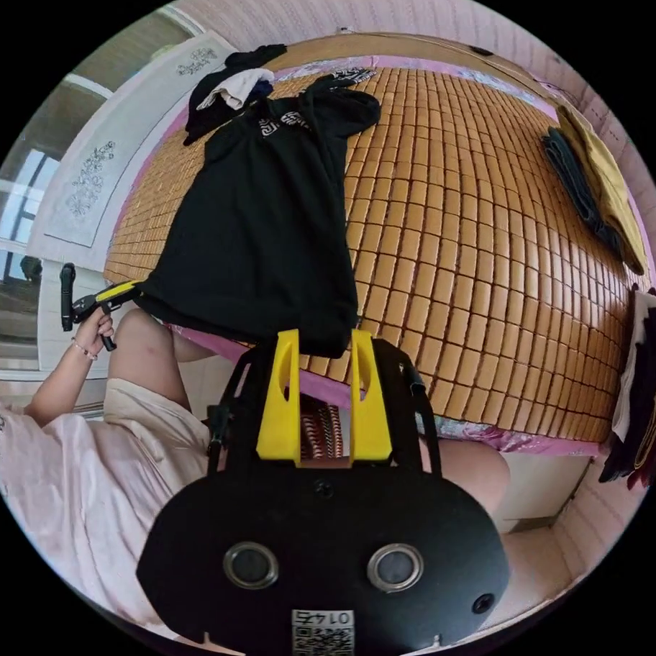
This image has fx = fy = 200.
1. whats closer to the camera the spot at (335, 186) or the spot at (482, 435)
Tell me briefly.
The spot at (482, 435), by the look of it.
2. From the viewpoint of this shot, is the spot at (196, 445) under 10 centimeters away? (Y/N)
N
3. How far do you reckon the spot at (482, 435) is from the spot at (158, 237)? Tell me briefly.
Approximately 78.4 centimeters.
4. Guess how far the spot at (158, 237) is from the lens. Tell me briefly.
Around 39.2 centimeters.
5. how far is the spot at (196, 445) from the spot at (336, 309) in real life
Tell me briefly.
About 35.0 centimeters, straight-line.
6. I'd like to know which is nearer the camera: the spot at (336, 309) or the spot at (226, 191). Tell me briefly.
Going with the spot at (336, 309).
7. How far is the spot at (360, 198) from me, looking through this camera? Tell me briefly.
Close to 24.9 centimeters.
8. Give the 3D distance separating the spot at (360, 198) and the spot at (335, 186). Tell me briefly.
Just about 4.3 centimeters.
